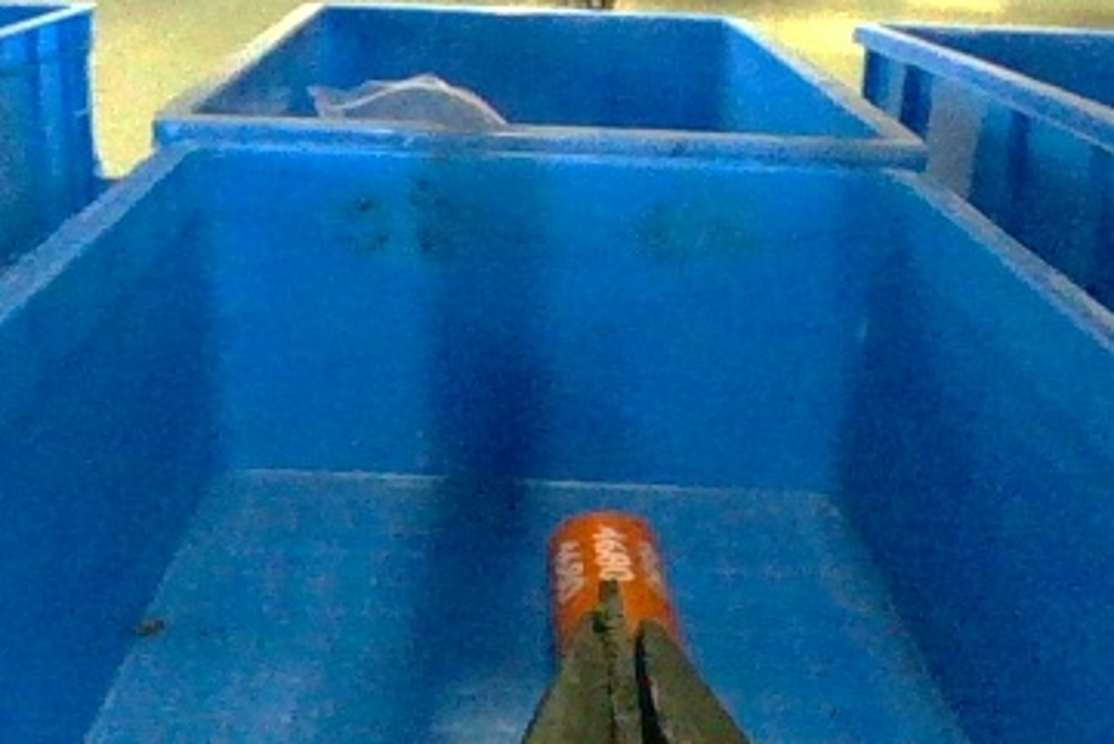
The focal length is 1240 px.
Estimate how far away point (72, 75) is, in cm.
93.9
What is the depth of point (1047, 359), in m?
0.373
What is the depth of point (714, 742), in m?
0.082
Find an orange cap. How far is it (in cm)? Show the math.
Location: (603, 547)
Edges: (552, 582), (660, 573)
Span in the image = sqrt((660 - 552)**2 + (582 - 573)**2) = 108 px
True span ~ 3.4 cm
Distance = focal length * true span / span in the image = 1240 * 3.4 / 108 = 39.0 cm
